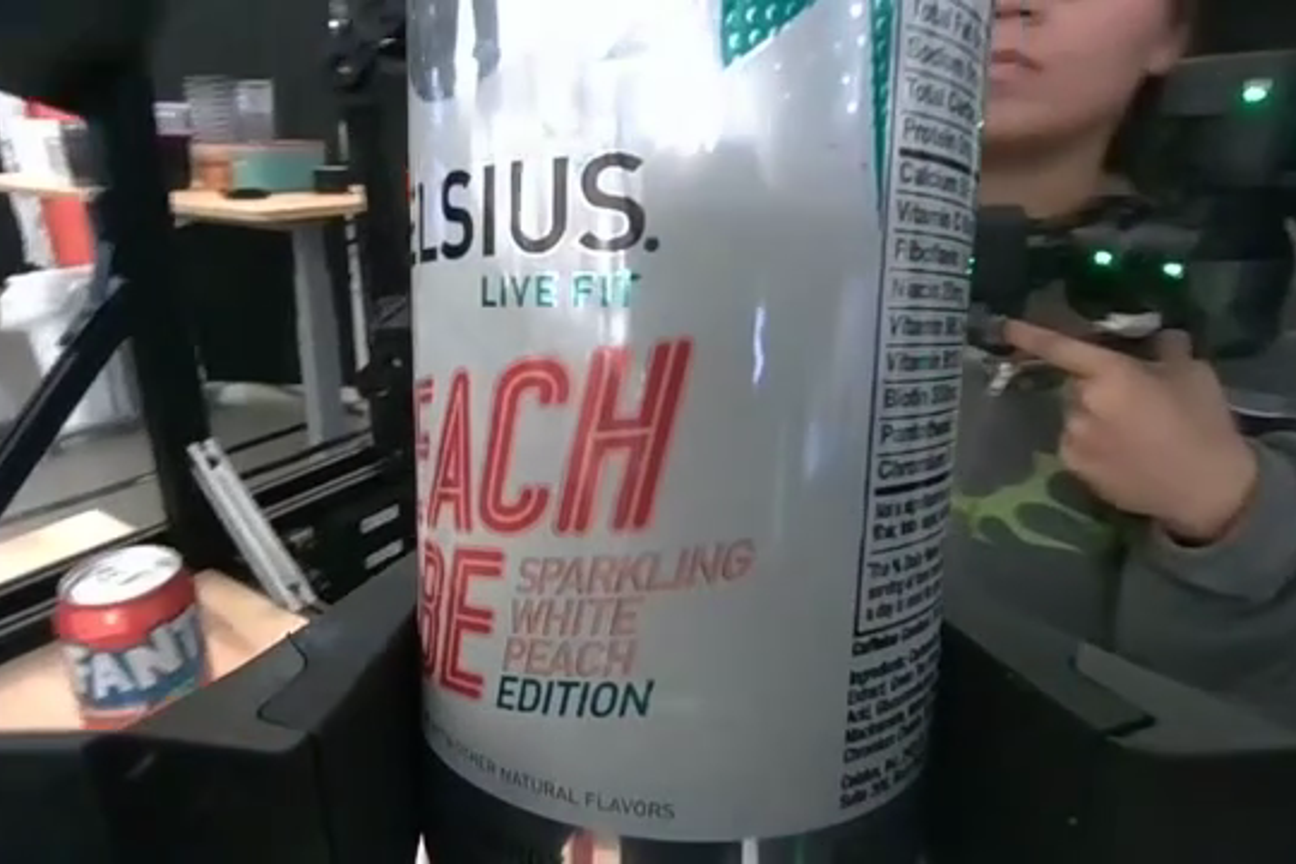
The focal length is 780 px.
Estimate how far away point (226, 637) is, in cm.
54.9
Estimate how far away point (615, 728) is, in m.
0.066
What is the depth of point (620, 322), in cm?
6.2
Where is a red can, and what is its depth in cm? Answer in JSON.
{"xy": [128, 603], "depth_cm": 37.8}
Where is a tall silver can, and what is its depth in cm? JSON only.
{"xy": [692, 181], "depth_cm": 5.9}
